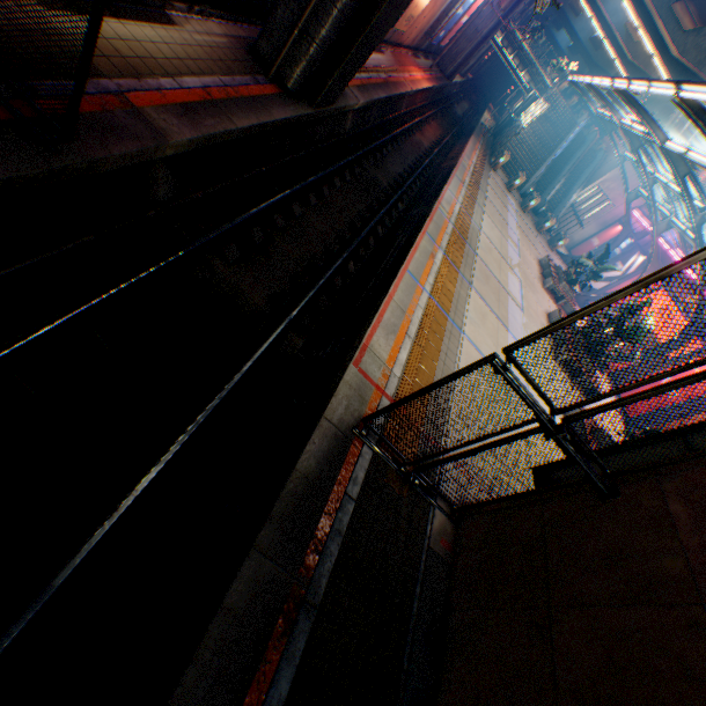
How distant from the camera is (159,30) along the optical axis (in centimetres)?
709

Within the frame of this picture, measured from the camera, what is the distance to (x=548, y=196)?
108 ft

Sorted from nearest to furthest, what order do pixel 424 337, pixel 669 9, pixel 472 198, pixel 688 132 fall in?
pixel 424 337 → pixel 472 198 → pixel 669 9 → pixel 688 132

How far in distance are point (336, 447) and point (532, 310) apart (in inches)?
579

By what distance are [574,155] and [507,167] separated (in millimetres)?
8886

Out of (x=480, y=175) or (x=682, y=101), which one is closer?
(x=682, y=101)

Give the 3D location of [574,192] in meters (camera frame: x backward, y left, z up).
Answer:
(-34.25, -20.52, 14.71)

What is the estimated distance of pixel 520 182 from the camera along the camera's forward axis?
27.7m

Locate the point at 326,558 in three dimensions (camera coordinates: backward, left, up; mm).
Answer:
(-4438, 307, -2493)

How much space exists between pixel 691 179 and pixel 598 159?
85.7 feet

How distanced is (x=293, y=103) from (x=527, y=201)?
81.9 feet

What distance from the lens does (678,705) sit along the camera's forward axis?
123 inches

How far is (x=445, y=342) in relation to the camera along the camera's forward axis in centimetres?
931

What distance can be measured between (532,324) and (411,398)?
12.8 metres

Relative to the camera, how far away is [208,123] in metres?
6.84

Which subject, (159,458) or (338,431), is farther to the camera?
(338,431)

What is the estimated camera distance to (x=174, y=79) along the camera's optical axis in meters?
6.72

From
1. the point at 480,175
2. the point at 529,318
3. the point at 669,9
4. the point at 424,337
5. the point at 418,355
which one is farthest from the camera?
the point at 669,9

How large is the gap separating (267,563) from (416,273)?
7.96m

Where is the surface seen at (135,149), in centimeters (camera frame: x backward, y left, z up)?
(-538, 310, 290)

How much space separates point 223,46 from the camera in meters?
8.51

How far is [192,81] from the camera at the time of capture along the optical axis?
23.2 feet

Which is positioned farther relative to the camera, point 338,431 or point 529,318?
point 529,318
